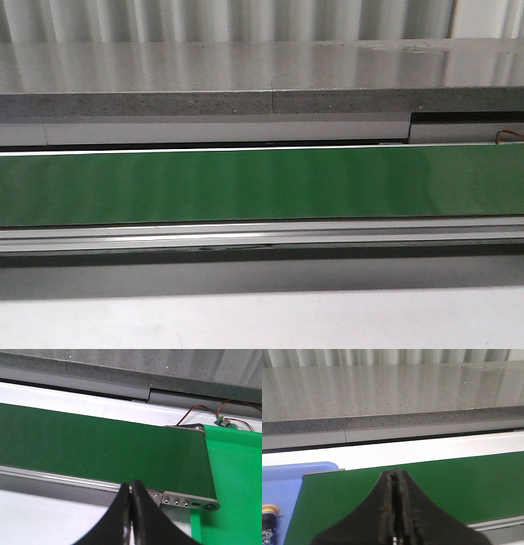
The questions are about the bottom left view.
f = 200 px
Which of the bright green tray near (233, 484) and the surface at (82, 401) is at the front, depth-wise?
the bright green tray near (233, 484)
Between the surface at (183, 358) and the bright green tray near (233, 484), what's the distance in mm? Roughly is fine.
384 millimeters
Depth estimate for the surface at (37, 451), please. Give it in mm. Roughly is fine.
325 millimeters
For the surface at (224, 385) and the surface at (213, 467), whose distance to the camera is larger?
the surface at (224, 385)
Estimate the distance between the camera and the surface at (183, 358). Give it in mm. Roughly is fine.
588 millimeters
